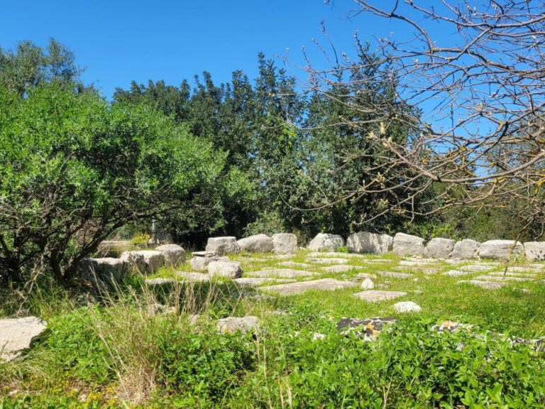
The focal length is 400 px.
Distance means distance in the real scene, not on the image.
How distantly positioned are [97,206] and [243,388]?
12.1 feet

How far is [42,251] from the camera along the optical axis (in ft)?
19.0

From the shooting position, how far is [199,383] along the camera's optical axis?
3220 mm

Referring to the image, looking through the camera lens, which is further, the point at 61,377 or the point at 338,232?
the point at 338,232

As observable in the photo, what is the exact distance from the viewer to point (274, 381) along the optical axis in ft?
9.29

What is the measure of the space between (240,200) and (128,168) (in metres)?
12.8

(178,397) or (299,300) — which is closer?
(178,397)

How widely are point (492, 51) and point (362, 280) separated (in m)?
6.71

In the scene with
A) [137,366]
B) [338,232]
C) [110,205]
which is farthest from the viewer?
[338,232]

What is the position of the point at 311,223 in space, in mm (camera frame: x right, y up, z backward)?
(1806, -854, -18144)

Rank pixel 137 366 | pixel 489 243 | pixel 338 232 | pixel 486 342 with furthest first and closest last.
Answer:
pixel 338 232
pixel 489 243
pixel 137 366
pixel 486 342

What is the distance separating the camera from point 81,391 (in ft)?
11.7

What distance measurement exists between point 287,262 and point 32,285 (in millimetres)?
7607

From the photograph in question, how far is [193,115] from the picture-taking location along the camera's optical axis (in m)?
27.4

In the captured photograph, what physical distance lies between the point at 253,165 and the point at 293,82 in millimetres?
15299

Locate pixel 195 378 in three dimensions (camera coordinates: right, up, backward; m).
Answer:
(-0.62, -1.40, -3.26)

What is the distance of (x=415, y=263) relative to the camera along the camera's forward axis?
12232mm

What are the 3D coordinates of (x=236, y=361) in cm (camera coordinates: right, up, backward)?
(-30, -132, -339)

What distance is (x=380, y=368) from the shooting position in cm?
270

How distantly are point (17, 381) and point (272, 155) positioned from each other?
48.2 feet

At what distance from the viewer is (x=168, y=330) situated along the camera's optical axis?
3685mm

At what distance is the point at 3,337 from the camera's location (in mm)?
4071

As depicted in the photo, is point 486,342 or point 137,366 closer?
point 486,342
